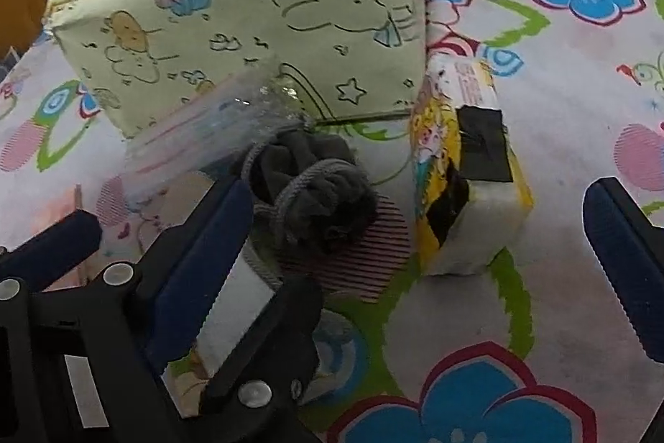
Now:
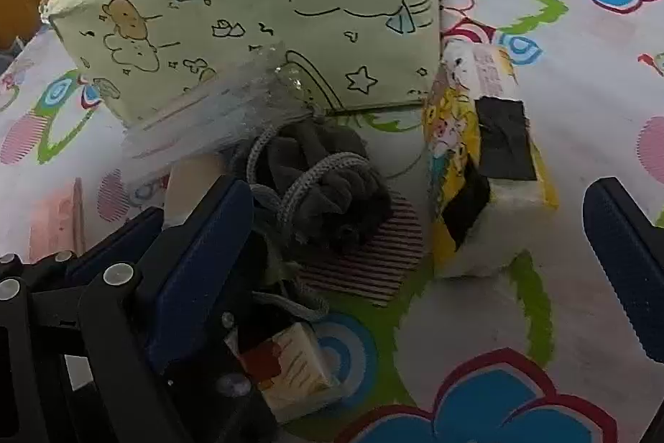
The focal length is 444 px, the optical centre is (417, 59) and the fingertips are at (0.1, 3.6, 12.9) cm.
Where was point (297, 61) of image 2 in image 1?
[290, 73]
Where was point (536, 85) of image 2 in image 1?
[516, 95]
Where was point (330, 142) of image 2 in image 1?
[319, 149]
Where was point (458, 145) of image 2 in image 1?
[441, 151]
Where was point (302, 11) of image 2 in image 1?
[295, 26]
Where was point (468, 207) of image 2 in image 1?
[449, 208]
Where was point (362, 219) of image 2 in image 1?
[350, 222]
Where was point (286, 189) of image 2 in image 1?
[278, 193]
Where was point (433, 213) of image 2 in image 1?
[418, 214]
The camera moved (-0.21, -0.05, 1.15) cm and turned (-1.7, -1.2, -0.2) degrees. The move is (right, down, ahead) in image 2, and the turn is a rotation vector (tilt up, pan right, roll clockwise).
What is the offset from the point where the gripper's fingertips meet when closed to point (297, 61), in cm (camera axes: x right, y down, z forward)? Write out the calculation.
In image 1: (290, 73)
Lens distortion: small
Without the rotation = (290, 73) rotated by (1.7, 1.2, 0.2) degrees = (300, 59)
Parallax in x = 300 - 297 = 3 px, too small to triangulate
Estimated depth ~ 19.0 cm
Right of the camera ~ -5.3 cm
Down from the camera ~ 0.1 cm
From the fingertips = (right, down, depth) - fingertips = (-5.3, 0.1, 19.0) - (0.1, 3.6, 12.9) = (-5.4, -3.5, 6.1) cm
Between the fingers? no
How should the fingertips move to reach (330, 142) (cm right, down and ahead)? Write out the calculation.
In image 1: (319, 149)
Lens distortion: small
Without the rotation = (319, 149) rotated by (1.7, 1.2, 0.2) degrees = (329, 135)
Parallax in y = 135 - 142 = -7 px, too small to triangulate
Estimated depth ~ 16.5 cm
Right of the camera = (x - centre x) * depth / focal length = (330 - 417) * 16.5 / 444 = -3.2 cm
Down from the camera = (y - centre y) * depth / focal length = (142 - 59) * 16.5 / 444 = 3.1 cm
From the fingertips = (right, down, depth) - fingertips = (-3.2, 3.1, 16.5) - (0.1, 3.6, 12.9) = (-3.3, -0.5, 3.6) cm
Between the fingers? no
